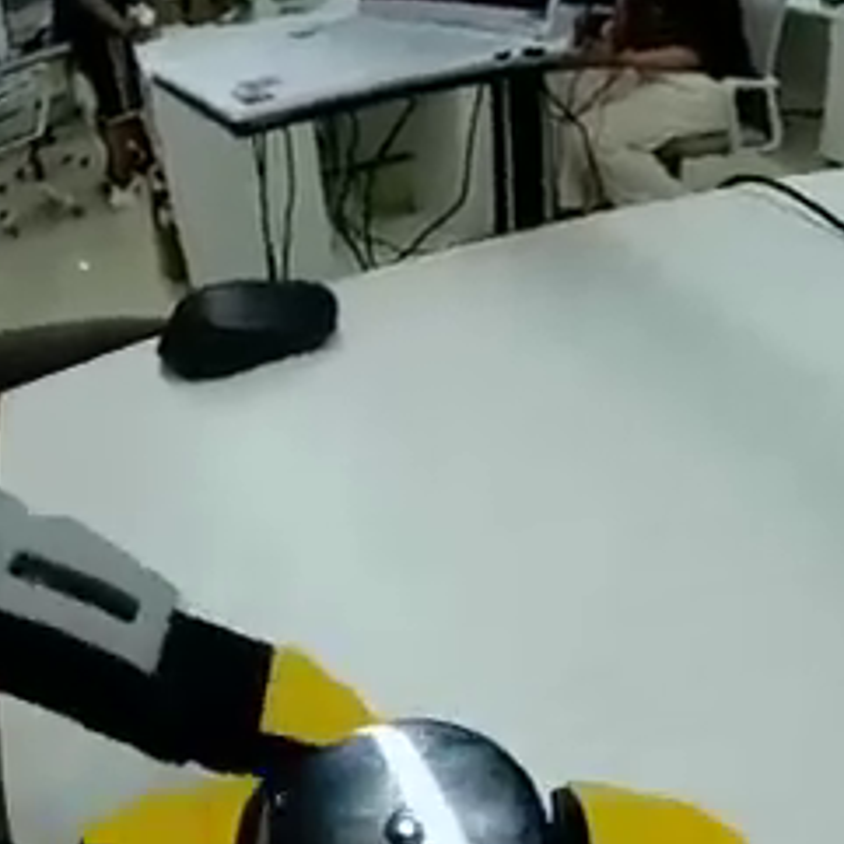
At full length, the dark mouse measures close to 10.0 centimetres.
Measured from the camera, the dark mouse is 37.7 centimetres away.
